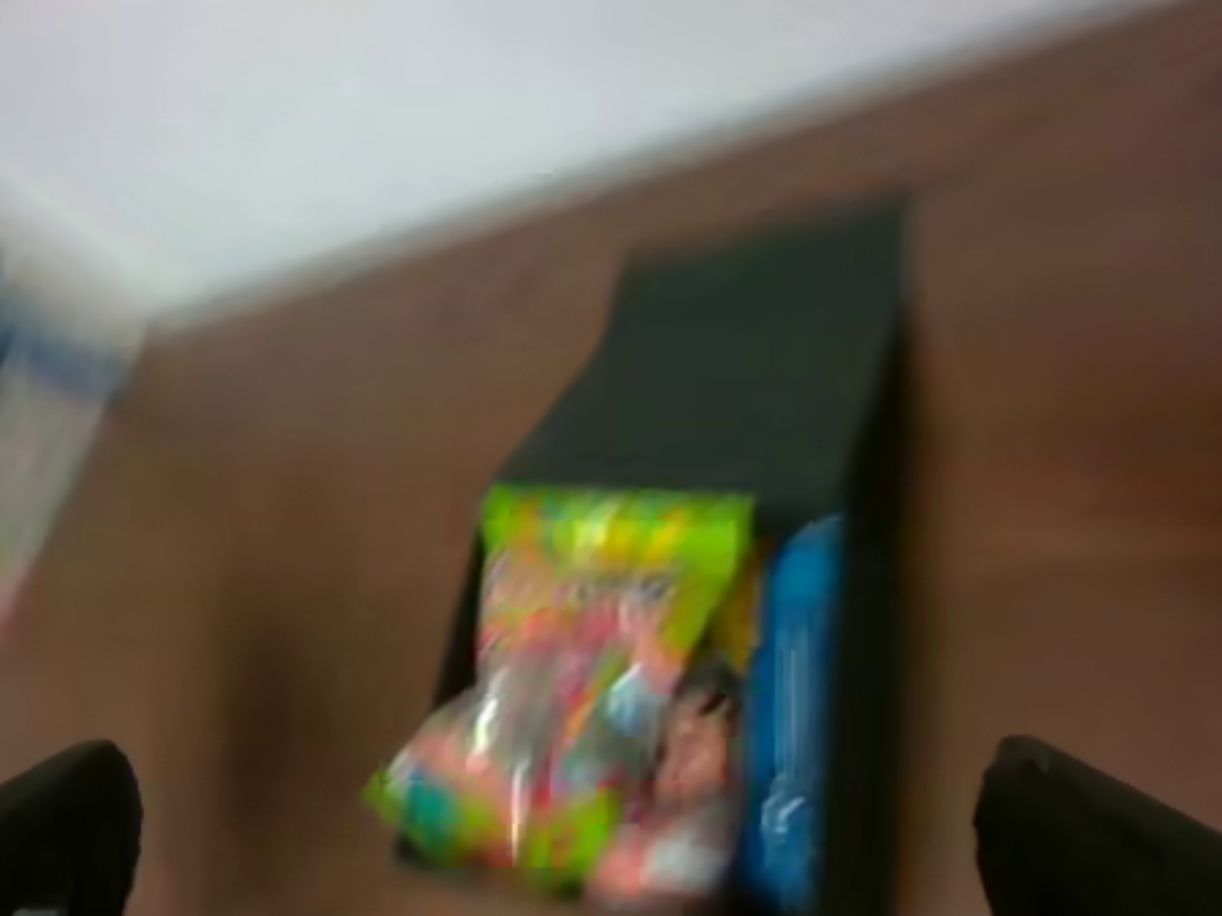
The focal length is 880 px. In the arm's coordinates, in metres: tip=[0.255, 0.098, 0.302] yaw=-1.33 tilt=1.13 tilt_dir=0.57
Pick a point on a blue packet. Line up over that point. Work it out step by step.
Blue packet: at (795, 708)
Where the gripper would land: below the image
Offset right in the image ≈ -0.055 m
Offset up in the image ≈ 0.100 m
Image right, in the arm's axes = (cos(yaw), sin(yaw)) = (cos(-1.33), sin(-1.33)) = (0.238, -0.971)
Image up, in the arm's axes = (-sin(yaw), cos(yaw)) = (0.971, 0.238)
Move = offset right × image right + offset up × image up = -0.055 × (0.238, -0.971) + 0.100 × (0.971, 0.238) = (0.084, 0.077) m
Goal = tip + move = (0.255, 0.098) + (0.084, 0.077) = (0.339, 0.175) m
Distance to move = √(0.084² + 0.077²) = 0.114 m
Already lined up (within 0.02 m)? 0.114 ≥ 0.02, so no
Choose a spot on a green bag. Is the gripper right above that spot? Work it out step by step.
Green bag: at (581, 676)
Where the gripper would land: below the image
Offset right in the image ≈ -0.132 m
Offset up in the image ≈ 0.118 m
Image right, in the arm's axes = (cos(yaw), sin(yaw)) = (cos(-1.33), sin(-1.33)) = (0.238, -0.971)
Image up, in the arm's axes = (-sin(yaw), cos(yaw)) = (0.971, 0.238)
Move = offset right × image right + offset up × image up = -0.132 × (0.238, -0.971) + 0.118 × (0.971, 0.238) = (0.083, 0.156) m
Goal = tip + move = (0.255, 0.098) + (0.083, 0.156) = (0.338, 0.254) m
Distance to move = √(0.083² + 0.156²) = 0.177 m
Lined up (within 0.02 m)? 0.177 ≥ 0.02, so no
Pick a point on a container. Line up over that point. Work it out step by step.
Container: at (754, 380)
Where the gripper would land: below the image
Offset right in the image ≈ -0.053 m
Offset up in the image ≈ 0.279 m
Image right, in the arm's axes = (cos(yaw), sin(yaw)) = (cos(-1.33), sin(-1.33)) = (0.238, -0.971)
Image up, in the arm's axes = (-sin(yaw), cos(yaw)) = (0.971, 0.238)
Move = offset right × image right + offset up × image up = -0.053 × (0.238, -0.971) + 0.279 × (0.971, 0.238) = (0.258, 0.118) m
Goal = tip + move = (0.255, 0.098) + (0.258, 0.118) = (0.513, 0.216) m
Distance to move = √(0.258² + 0.118²) = 0.284 m
Already lined up (within 0.02 m)? 0.284 ≥ 0.02, so no
